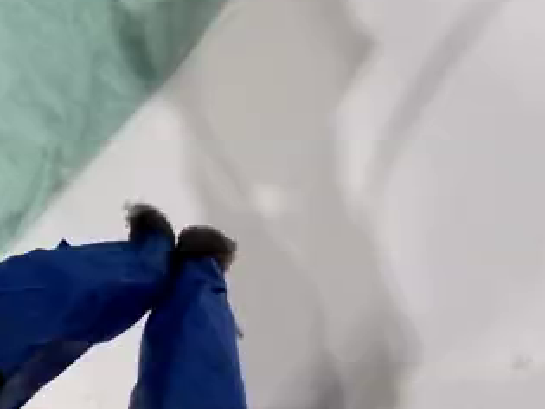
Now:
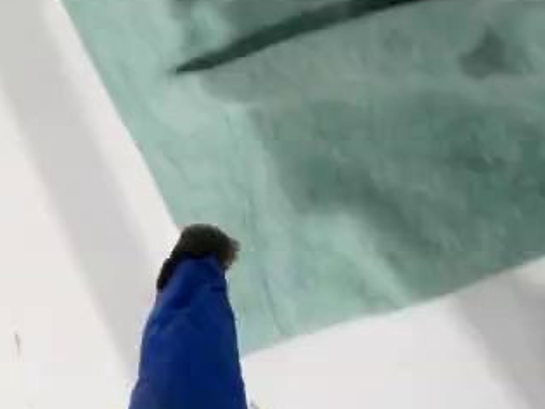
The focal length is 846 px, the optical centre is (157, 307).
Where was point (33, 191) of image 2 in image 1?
out of view
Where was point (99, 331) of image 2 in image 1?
out of view
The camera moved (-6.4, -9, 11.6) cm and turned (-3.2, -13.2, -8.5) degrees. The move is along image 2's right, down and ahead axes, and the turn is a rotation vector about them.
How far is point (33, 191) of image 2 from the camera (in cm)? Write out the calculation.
Same point in image 1: out of view, so can't triangulate
Depth by eye ≈ 27.7 cm
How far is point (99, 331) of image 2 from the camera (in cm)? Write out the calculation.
Same point in image 1: out of view, so can't triangulate
Depth by eye ≈ 28.1 cm
